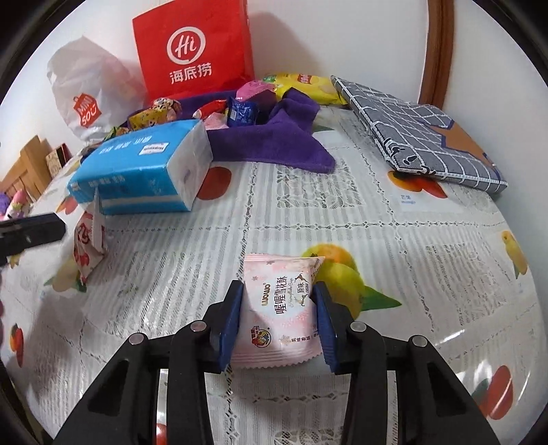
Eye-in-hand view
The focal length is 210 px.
Looking through the camera, the checked folded cloth at (421, 134) is about 9.8 inches away.
The distance from the camera to the fruit-print tablecloth at (308, 212) is 6.7 inches.
Out of the blue tissue pack at (144, 168) and the spot at (423, 320), closest to the camera is the spot at (423, 320).
Looking through the camera, the spot at (277, 381) is about 3.6 inches away.
